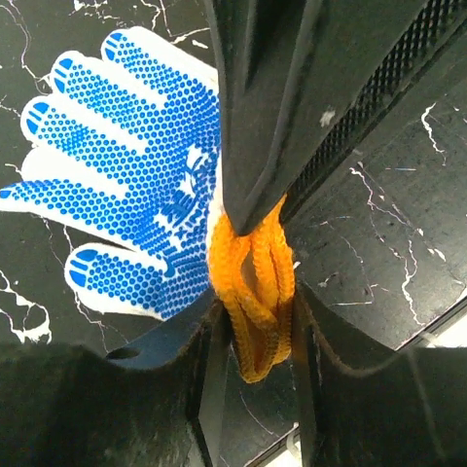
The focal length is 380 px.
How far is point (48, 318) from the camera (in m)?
0.22
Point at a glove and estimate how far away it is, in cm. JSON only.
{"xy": [121, 165], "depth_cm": 21.5}
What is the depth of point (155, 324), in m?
0.21
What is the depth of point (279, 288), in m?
0.12
